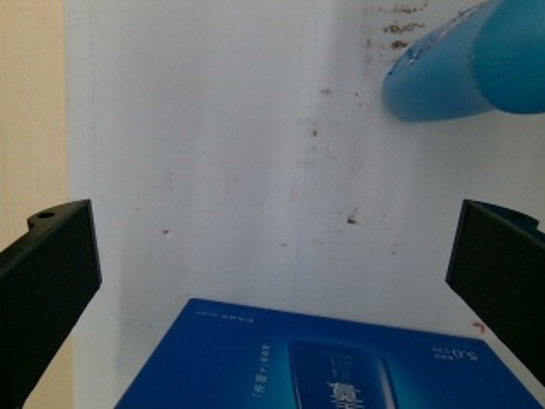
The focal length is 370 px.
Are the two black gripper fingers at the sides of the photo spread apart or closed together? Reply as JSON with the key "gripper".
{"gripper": "spread apart"}
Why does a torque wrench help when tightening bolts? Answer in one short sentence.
It lets you tighten a bolt to a set torque so it is neither too loose nor too tight.
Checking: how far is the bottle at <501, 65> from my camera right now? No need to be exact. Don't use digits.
One hundred thirty-two millimetres.
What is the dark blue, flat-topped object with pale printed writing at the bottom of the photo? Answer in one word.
Box
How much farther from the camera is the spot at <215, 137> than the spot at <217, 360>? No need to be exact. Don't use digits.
Sixty millimetres.
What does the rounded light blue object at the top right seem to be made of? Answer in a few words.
Smooth plastic
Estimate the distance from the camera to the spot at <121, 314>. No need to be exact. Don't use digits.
Three hundred thirty millimetres.
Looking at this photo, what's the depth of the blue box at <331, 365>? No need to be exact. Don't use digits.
Two hundred forty-eight millimetres.
